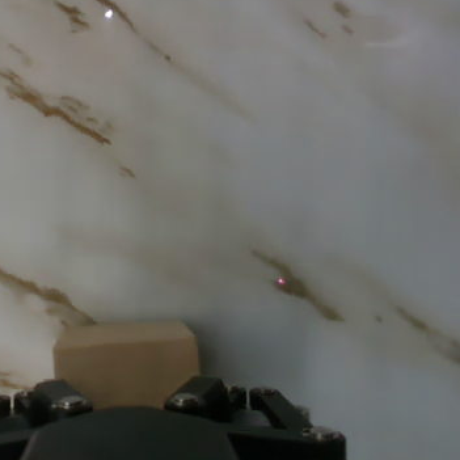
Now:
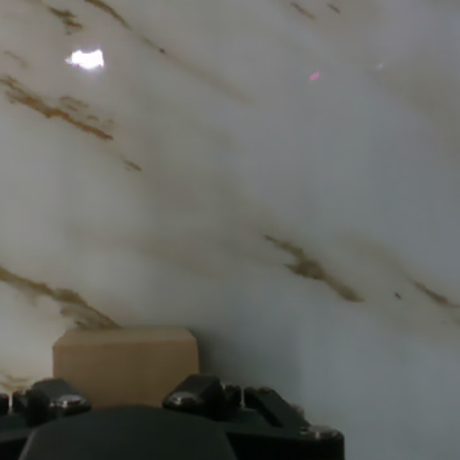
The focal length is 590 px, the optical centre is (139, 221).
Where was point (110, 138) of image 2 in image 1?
[107, 142]
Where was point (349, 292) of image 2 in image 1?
[331, 312]
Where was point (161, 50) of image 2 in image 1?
[167, 55]
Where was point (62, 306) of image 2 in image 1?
[48, 305]
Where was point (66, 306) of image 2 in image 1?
[52, 305]
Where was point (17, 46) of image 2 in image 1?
[21, 40]
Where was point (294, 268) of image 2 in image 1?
[279, 284]
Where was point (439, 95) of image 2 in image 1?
[442, 122]
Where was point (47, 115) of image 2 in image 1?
[46, 114]
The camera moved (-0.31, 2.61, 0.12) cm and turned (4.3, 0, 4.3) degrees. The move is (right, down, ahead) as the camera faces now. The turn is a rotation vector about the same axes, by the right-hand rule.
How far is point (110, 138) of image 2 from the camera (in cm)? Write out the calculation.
Same point in image 1: (107, 142)
Lens distortion: small
Corrected for the turn = (107, 142) rotated by (-4.3, 0, -4.3) degrees = (103, 189)
Shift in y = 189 - 138 = 51 px
Pixels from centre = 189 - 221 = -32 px
Depth = (focal length * move down - pixels from centre * move ahead) / shift = (590 * 2.61 - (-32) * 0.12) / 51 = (1539.9 - (-3.84)) / 51 = 1543.74 / 51 = 30.3 cm
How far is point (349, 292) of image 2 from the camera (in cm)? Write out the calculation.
Same point in image 1: (331, 312)
Lens distortion: small
Corrected for the turn = (331, 312) rotated by (-4.3, 0, -4.3) degrees = (342, 343)
Shift in y = 343 - 292 = 51 px
Pixels from centre = 343 - 221 = 122 px
Depth = (focal length * move down - pixels from centre * move ahead) / shift = (590 * 2.61 - 122 * 0.12) / 51 = (1539.9 - 14.64) / 51 = 1525.26 / 51 = 29.9 cm
